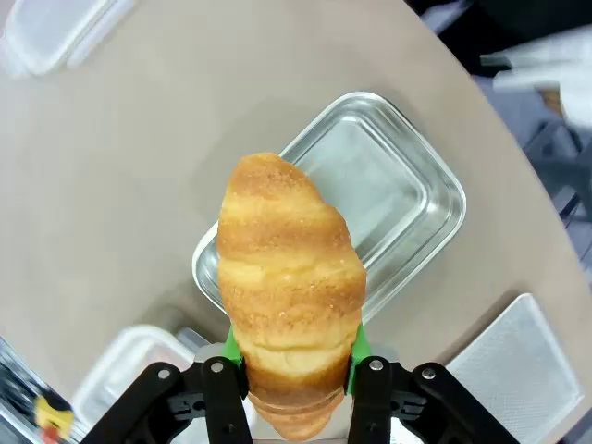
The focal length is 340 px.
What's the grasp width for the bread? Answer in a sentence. A gripper closing on the bread needs an opening of about 5.0 cm.
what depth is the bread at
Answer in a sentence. Seen from the camera, the bread lies at a depth of 10.3 cm.
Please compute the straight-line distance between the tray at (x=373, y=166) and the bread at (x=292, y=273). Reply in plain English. Straight-line distance, the tray at (x=373, y=166) to the bread at (x=292, y=273): 18.3 cm.
